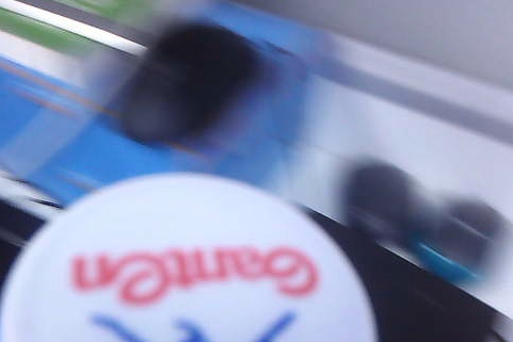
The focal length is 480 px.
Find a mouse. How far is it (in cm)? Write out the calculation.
Pixel: (190, 76)
Endpoints: (148, 48), (217, 118)
Span in pixels = √((217 - 148)² + (118 - 48)²) = 98 px
Actual span ≈ 6.0 cm
Depth = focal length × actual span / span in pixels = 480 × 6.0 / 98 = 29.4 cm
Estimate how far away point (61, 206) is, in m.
0.393
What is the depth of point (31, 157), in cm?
38.2
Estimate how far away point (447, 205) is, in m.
0.397
